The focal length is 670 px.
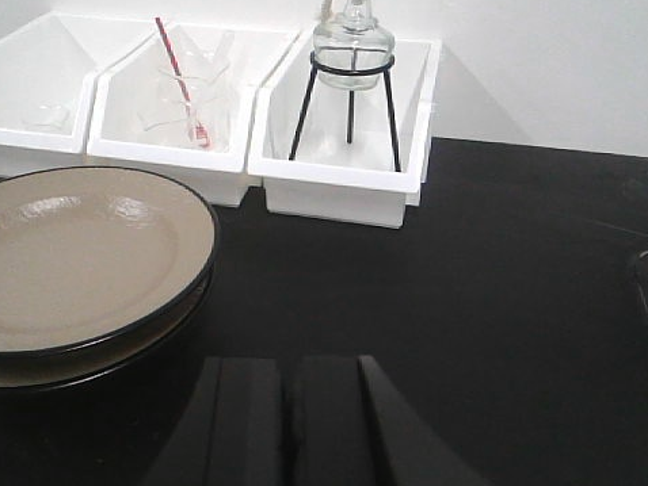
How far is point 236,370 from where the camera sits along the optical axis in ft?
0.353

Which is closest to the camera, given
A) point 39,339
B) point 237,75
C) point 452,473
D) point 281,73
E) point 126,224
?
point 452,473

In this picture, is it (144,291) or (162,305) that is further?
(144,291)

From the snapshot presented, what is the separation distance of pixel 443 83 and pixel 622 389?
1.338 feet

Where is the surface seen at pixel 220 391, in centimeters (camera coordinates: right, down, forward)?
(-1.6, 2.3, 10.2)

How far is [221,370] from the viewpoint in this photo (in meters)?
0.108

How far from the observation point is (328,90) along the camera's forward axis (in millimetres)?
718

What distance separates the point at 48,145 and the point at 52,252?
172 millimetres

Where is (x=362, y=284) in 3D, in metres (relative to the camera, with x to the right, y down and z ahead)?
(0.032, 0.035, 0.560)

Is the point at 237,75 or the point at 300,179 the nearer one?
the point at 300,179

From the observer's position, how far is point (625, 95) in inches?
28.80

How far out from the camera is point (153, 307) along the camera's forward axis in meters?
0.423

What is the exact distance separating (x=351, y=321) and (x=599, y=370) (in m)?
0.177

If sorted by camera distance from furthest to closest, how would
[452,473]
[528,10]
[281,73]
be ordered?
[528,10]
[281,73]
[452,473]

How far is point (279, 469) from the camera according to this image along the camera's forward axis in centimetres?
8.7

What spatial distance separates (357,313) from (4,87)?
46.9cm

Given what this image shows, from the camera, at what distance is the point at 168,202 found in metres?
0.532

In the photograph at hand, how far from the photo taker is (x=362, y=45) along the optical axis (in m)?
0.612

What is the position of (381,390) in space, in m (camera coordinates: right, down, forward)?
(0.009, 0.023, 0.104)

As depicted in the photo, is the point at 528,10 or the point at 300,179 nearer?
the point at 300,179

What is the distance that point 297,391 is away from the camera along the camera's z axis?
10.3 cm

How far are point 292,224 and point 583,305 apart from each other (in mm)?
258

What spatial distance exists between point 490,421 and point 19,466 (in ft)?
0.971
